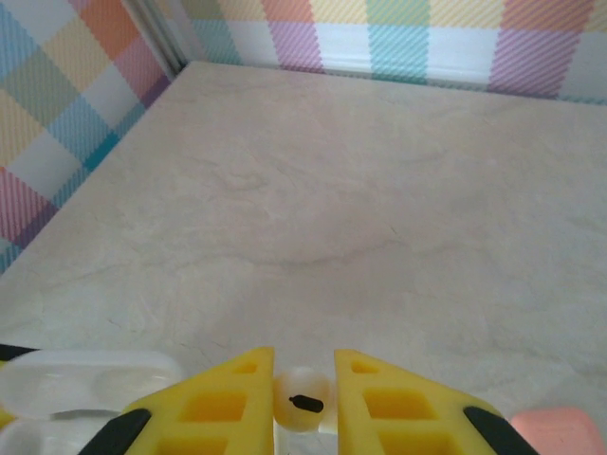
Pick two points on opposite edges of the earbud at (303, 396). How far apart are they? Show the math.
Real size ≈ 1.4 cm
Endpoints: (303, 368), (303, 431)
Size in pixels = 431 − 368 = 63 px
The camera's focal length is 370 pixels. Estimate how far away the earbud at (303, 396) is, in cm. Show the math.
Distance = focal length × real size / size in pixels = 370 × 1.4 / 63 = 8.2 cm
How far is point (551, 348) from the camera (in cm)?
33.4
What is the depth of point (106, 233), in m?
0.55
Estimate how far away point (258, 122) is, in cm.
59.7
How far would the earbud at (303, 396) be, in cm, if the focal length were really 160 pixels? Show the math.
Distance = focal length × real size / size in pixels = 160 × 1.4 / 63 = 3.6 cm
